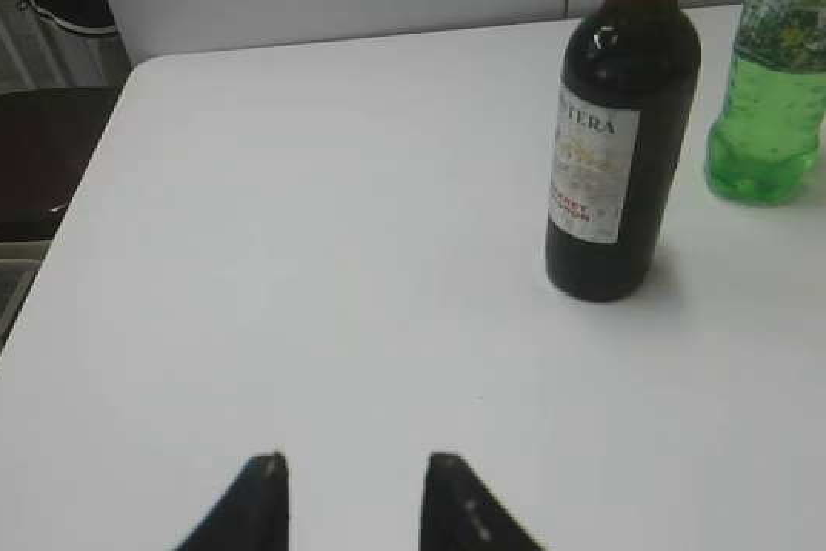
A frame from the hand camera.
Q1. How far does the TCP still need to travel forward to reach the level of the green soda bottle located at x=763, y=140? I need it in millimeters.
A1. 371

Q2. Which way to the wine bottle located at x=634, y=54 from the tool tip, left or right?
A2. right

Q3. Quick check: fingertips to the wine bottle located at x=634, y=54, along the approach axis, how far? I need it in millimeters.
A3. 268

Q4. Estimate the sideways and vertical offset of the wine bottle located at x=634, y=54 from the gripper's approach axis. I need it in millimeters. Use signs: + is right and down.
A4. (131, -59)

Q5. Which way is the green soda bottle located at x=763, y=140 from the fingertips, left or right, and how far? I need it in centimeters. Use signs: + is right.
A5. 25.3

